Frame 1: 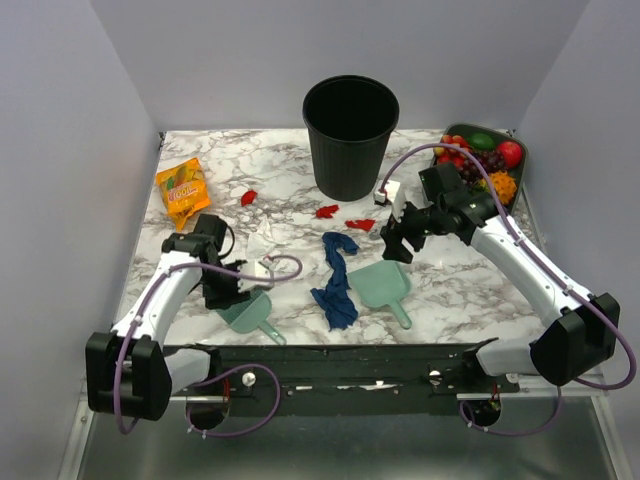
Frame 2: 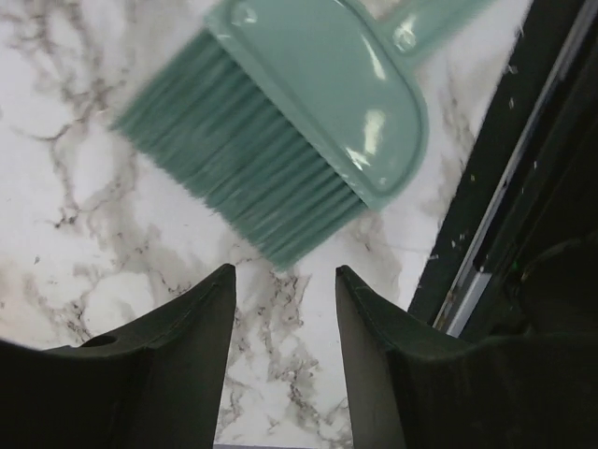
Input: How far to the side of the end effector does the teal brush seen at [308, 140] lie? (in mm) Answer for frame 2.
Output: 10 mm to the right.
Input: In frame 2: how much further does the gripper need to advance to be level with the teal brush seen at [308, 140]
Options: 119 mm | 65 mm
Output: 65 mm
